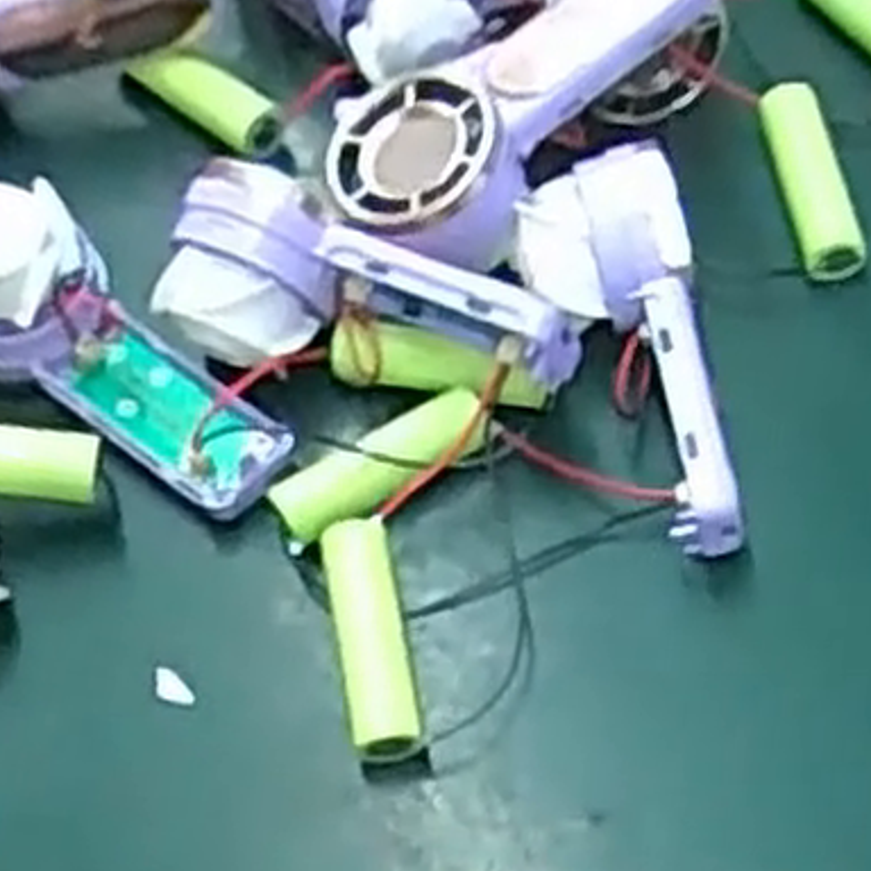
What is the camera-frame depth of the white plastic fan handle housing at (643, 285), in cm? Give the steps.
Edge pixels: (612, 146), (703, 560)
Real size parallel to the image plane ≈ 9.2 cm
Apparent size = sqrt((703 - 612)^2 + (560 - 146)^2) = 424 px
Focal length ≈ 1740 px
Distance = focal length * real size / apparent size = 1740 * 9.2 / 424 = 37.8 cm
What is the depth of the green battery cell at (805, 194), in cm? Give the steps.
Edge pixels: (784, 82), (843, 282)
Real size parallel to the image plane ≈ 5.0 cm
Apparent size = sqrt((843 - 784)^2 + (282 - 82)^2) = 209 px
Distance = focal length * real size / apparent size = 1740 * 5.0 / 209 = 41.6 cm
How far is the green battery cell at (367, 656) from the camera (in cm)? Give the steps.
Edge pixels: (351, 518), (393, 766)
Real size parallel to the image plane ≈ 5.2 cm
Apparent size = sqrt((393 - 351)^2 + (766 - 518)^2) = 252 px
Distance = focal length * real size / apparent size = 1740 * 5.2 / 252 = 35.9 cm
